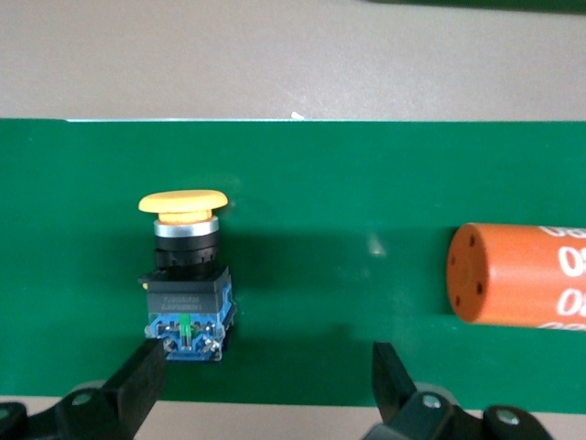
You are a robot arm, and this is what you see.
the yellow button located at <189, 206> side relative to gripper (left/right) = left
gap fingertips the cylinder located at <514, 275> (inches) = 4
